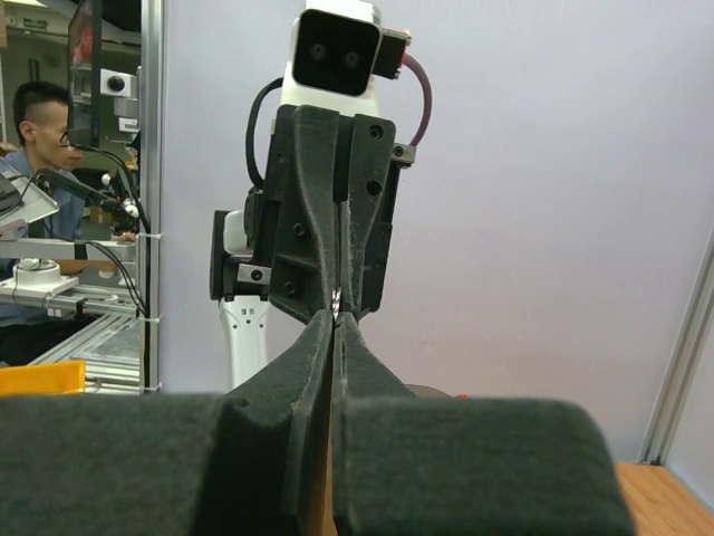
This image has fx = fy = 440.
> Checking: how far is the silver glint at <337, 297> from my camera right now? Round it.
16cm
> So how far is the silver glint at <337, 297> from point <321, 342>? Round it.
5cm
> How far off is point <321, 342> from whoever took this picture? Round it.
11cm
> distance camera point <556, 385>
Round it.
86cm
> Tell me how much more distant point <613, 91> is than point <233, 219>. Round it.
18cm
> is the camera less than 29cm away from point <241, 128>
no
